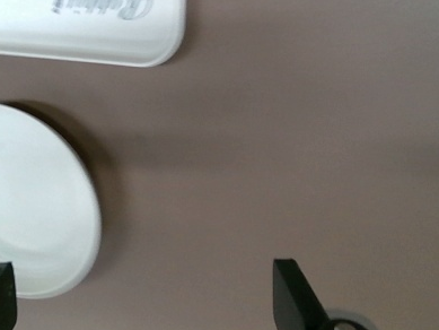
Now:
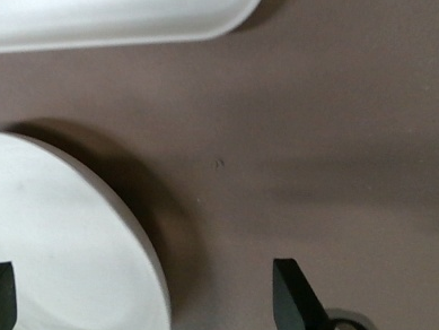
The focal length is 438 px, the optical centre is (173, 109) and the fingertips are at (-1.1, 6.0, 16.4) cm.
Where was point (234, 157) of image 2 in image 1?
[151, 137]
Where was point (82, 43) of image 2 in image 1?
[66, 58]
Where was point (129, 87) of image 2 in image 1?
[91, 87]
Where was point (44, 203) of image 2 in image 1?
[17, 159]
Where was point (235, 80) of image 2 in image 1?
[157, 91]
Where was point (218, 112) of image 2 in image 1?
[145, 109]
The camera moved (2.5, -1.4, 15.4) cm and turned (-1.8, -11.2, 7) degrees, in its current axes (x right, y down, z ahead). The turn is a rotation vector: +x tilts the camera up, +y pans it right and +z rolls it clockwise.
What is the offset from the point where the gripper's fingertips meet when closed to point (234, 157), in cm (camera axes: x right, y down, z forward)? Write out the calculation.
Same point in image 1: (151, 137)
Lens distortion: small
Without the rotation = (151, 137) rotated by (1.8, 11.2, -7) degrees = (240, 121)
Disparity in y = 121 - 157 = -36 px
Pixels from centre = 121 - 109 = 12 px
Depth = (focal length * move down - pixels from centre * move ahead) / disparity = (438 * (-1.4) - 12 * 15.4) / (-36) = (-613.2 - 184.8) / (-36) = -798 / (-36) = 22.2 cm
Right of the camera = (x - centre x) * depth / focal length = (234 - 173) * 22.2 / 438 = 3.1 cm
Down from the camera = (y - centre y) * depth / focal length = (157 - 109) * 22.2 / 438 = 2.4 cm
From the fingertips = (right, down, depth) - fingertips = (3.1, 2.4, 22.2) - (-1.1, 6.0, 16.4) = (4.2, -3.6, 5.8) cm
Would closing now pinch that exact spot? no
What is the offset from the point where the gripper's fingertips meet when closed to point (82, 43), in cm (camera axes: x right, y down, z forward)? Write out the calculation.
Same point in image 1: (66, 58)
Lens distortion: small
Without the rotation = (66, 58) rotated by (1.8, 11.2, -7) degrees = (147, 54)
Disparity in x = 147 - 82 = 65 px
Pixels from centre = 147 - 173 = -26 px
Depth = (focal length * move right - pixels from centre * move ahead) / disparity = (438 * 2.5 - (-26) * 15.4) / 65 = (1095 - (-400.4)) / 65 = 1495.4 / 65 = 23.0 cm
Right of the camera = (x - centre x) * depth / focal length = (82 - 173) * 23.0 / 438 = -4.8 cm
Down from the camera = (y - centre y) * depth / focal length = (43 - 109) * 23.0 / 438 = -3.5 cm
From the fingertips = (right, down, depth) - fingertips = (-4.8, -3.5, 23.0) - (-1.1, 6.0, 16.4) = (-3.7, -9.5, 6.6) cm
Would closing now pinch that exact spot? no
